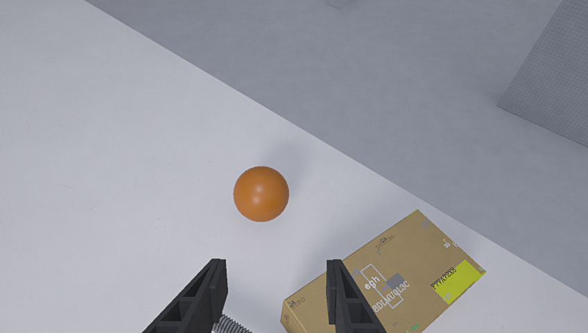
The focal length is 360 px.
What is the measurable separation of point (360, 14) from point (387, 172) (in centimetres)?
120.2

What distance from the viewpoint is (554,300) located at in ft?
0.86

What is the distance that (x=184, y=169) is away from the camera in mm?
316

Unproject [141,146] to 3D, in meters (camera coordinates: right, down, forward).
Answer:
(-0.138, -0.018, 0.329)

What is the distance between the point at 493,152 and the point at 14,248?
4.837 feet

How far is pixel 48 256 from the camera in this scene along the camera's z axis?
0.25 m

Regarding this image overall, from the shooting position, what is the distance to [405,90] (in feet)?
5.25

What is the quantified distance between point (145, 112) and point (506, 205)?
3.997 ft

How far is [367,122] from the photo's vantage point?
143.3 cm

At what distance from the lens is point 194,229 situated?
0.907ft

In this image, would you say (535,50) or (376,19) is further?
(376,19)

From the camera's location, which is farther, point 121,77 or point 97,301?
point 121,77

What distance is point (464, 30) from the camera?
2044mm

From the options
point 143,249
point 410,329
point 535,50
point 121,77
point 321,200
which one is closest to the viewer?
point 410,329

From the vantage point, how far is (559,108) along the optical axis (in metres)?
1.43

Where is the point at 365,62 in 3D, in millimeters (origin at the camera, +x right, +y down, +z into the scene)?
(342, -494, 1727)

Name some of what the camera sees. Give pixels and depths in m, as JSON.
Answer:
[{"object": "ball", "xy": [261, 193], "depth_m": 0.257}, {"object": "box", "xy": [393, 279], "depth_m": 0.224}]

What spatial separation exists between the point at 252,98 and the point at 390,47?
0.83 m
